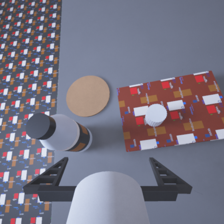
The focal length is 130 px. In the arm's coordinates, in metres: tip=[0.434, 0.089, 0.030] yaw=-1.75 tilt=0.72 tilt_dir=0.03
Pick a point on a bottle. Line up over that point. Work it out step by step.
Bottle: at (58, 133)
Going straight down, the gripper lands at: (117, 157)
Offset right in the image: about -0.060 m
Offset up in the image: about 0.030 m
Image right, in the arm's axes = (cos(yaw), sin(yaw)) = (cos(-1.75), sin(-1.75)) = (-0.178, -0.984)
Image up, in the arm's axes = (-sin(yaw), cos(yaw)) = (0.984, -0.178)
Move = offset right * image right + offset up * image up = -0.060 * (-0.178, -0.984) + 0.030 * (0.984, -0.178) = (0.040, 0.054) m
Goal = tip + move = (0.434, 0.089) + (0.040, 0.054) = (0.474, 0.143) m
Distance to move = sqrt(0.040^2 + 0.054^2) = 0.067 m
Lined up before the move (within 0.02 m)? 0.067 >= 0.02, so no
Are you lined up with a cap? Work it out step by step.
Cap: at (155, 115)
Going straight down, the gripper lands at: (117, 157)
Offset right in the image: about 0.068 m
Offset up in the image: about 0.063 m
Image right, in the arm's axes = (cos(yaw), sin(yaw)) = (cos(-1.75), sin(-1.75)) = (-0.178, -0.984)
Image up, in the arm's axes = (-sin(yaw), cos(yaw)) = (0.984, -0.178)
Move = offset right * image right + offset up * image up = 0.068 * (-0.178, -0.984) + 0.063 * (0.984, -0.178) = (0.050, -0.078) m
Goal = tip + move = (0.434, 0.089) + (0.050, -0.078) = (0.484, 0.011) m
Distance to move = sqrt(0.050^2 + (-0.078)^2) = 0.093 m
Lined up (within 0.02 m)? 0.093 >= 0.02, so no
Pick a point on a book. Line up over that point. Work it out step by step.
Book: at (183, 107)
Going straight down, the gripper lands at: (117, 157)
Offset right in the image: about 0.121 m
Offset up in the image: about 0.085 m
Image right, in the arm's axes = (cos(yaw), sin(yaw)) = (cos(-1.75), sin(-1.75)) = (-0.178, -0.984)
Image up, in the arm's axes = (-sin(yaw), cos(yaw)) = (0.984, -0.178)
Move = offset right * image right + offset up * image up = 0.121 * (-0.178, -0.984) + 0.085 * (0.984, -0.178) = (0.062, -0.134) m
Goal = tip + move = (0.434, 0.089) + (0.062, -0.134) = (0.496, -0.045) m
Distance to move = sqrt(0.062^2 + (-0.134)^2) = 0.148 m
Lined up before the move (within 0.02 m)? 0.148 >= 0.02, so no
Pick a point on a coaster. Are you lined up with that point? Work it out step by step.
Coaster: at (88, 96)
Going straight down, the gripper lands at: (117, 157)
Offset right in the image: about -0.063 m
Offset up in the image: about 0.128 m
Image right, in the arm's axes = (cos(yaw), sin(yaw)) = (cos(-1.75), sin(-1.75)) = (-0.178, -0.984)
Image up, in the arm's axes = (-sin(yaw), cos(yaw)) = (0.984, -0.178)
Move = offset right * image right + offset up * image up = -0.063 * (-0.178, -0.984) + 0.128 * (0.984, -0.178) = (0.137, 0.039) m
Goal = tip + move = (0.434, 0.089) + (0.137, 0.039) = (0.571, 0.128) m
Distance to move = sqrt(0.137^2 + 0.039^2) = 0.142 m
Lined up (within 0.02 m)? 0.142 >= 0.02, so no
